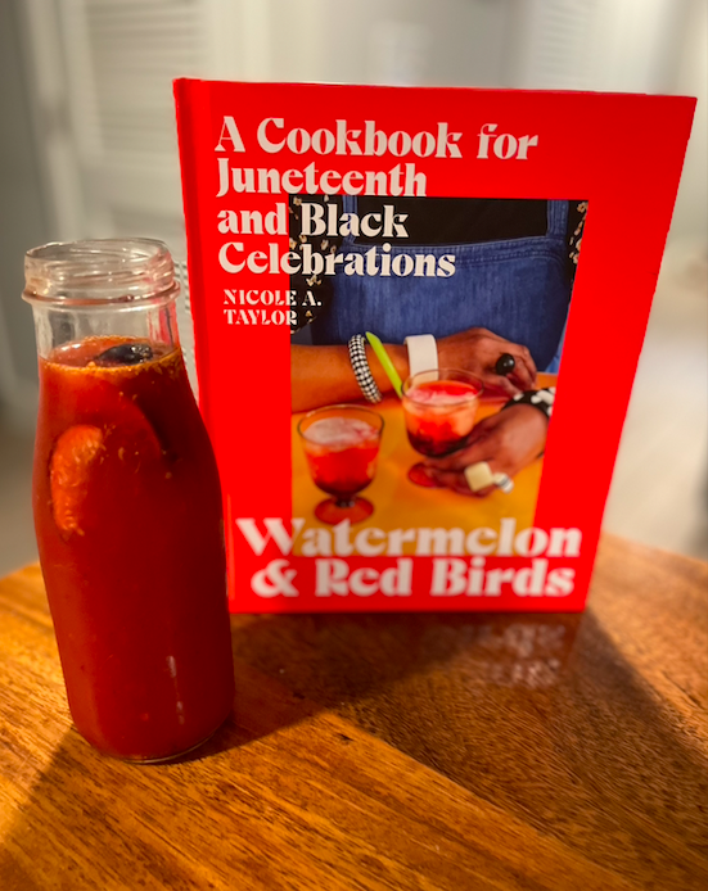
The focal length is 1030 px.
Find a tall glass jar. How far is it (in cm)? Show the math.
Pixel: (127, 501)
Endpoints: (93, 243), (158, 759)
Size in pixels = √((158 - 93)² + (759 - 243)²) = 520 px
Actual size ≈ 17.0 cm
Depth = focal length × actual size / size in pixels = 1030 × 17.0 / 520 = 33.7 cm
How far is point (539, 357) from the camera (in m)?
0.393
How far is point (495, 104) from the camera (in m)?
0.354
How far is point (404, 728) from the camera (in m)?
0.376
